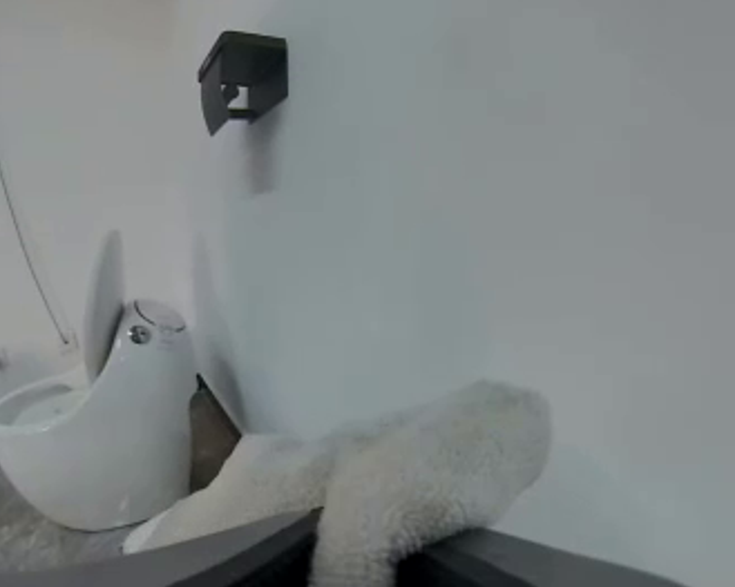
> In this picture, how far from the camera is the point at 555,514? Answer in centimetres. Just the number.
29.2
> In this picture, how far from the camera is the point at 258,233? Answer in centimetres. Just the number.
75.2
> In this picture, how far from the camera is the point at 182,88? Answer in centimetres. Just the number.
112.8
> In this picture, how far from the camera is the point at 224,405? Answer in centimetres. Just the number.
132.4
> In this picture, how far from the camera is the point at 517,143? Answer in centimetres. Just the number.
29.7
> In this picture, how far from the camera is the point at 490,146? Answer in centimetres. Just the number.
31.8
